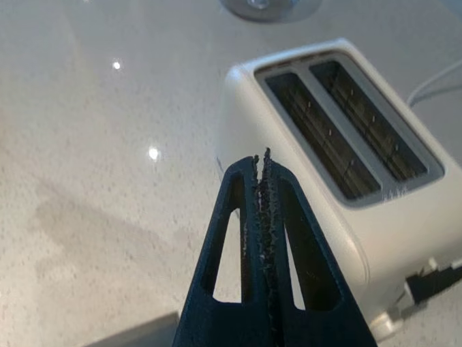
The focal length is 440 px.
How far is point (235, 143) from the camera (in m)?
0.384
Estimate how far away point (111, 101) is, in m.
0.534
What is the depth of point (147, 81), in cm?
55.8
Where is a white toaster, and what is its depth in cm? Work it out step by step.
Pixel: (314, 108)
Endpoints: (247, 62), (446, 287)
Size in the image = sqrt((446 - 247)**2 + (287 - 62)**2) = 300 px
Actual size ~ 22.1 cm
Distance = focal length * actual size / size in the image = 440 * 22.1 / 300 = 32.4 cm
